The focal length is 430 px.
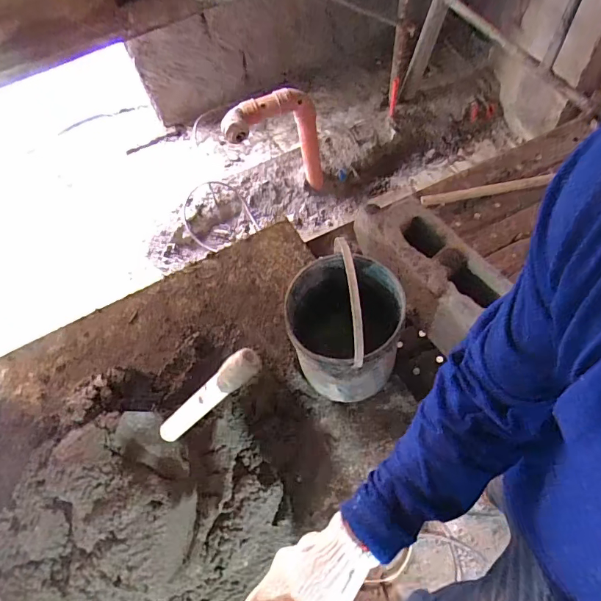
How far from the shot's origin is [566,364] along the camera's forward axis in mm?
302

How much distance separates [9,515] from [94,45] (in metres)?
0.717

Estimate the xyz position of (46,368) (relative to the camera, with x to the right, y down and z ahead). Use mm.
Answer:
(-486, 130, 826)

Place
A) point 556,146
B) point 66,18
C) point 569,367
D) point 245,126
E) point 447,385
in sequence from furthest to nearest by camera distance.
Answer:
1. point 245,126
2. point 556,146
3. point 66,18
4. point 447,385
5. point 569,367

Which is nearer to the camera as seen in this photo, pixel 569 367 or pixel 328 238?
pixel 569 367

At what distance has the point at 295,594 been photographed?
0.398 m

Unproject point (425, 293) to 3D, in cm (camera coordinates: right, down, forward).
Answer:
(20.7, -1.2, 71.2)

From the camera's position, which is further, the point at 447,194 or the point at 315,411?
the point at 447,194

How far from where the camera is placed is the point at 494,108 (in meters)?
1.739

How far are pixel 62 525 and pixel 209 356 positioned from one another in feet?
1.094

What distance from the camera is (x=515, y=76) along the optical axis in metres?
1.638

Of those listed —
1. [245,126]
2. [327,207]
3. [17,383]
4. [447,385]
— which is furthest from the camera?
[327,207]

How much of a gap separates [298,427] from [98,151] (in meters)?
1.512

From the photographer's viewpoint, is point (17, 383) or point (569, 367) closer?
point (569, 367)

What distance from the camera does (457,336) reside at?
2.335ft

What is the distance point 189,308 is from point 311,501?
1.405 feet

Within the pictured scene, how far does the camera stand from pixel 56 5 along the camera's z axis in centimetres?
58.8

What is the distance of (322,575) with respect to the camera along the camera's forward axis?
1.295 feet

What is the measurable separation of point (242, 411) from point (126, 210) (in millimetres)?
1343

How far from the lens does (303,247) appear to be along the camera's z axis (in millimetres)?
910

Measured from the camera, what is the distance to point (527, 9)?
1421 mm

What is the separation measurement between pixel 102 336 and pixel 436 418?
26.58 inches

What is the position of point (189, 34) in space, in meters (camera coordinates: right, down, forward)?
(-0.379, -0.907, 1.473)
